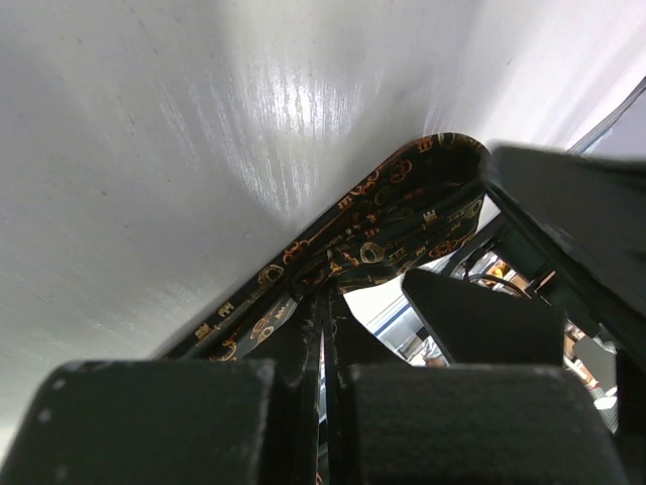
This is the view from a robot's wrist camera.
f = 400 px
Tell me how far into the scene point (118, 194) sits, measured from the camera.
About 7 centimeters.
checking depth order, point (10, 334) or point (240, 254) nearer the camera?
Point (10, 334).
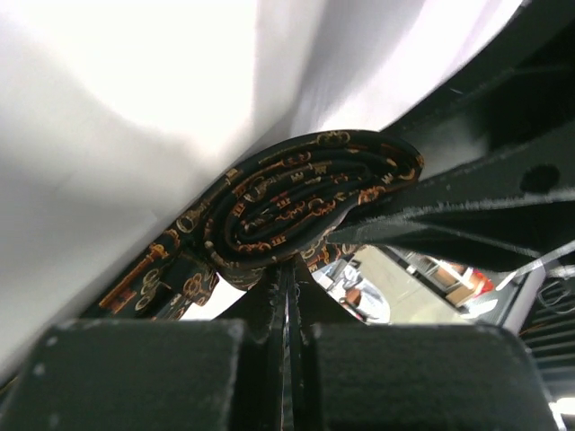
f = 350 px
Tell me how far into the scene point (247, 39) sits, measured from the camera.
About 9 centimeters.
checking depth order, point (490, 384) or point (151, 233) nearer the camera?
Point (490, 384).
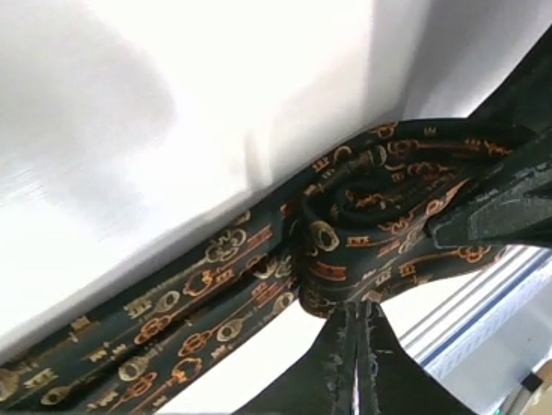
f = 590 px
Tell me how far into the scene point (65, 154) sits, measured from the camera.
About 12 centimeters.
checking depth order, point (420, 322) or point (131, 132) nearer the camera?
Point (131, 132).
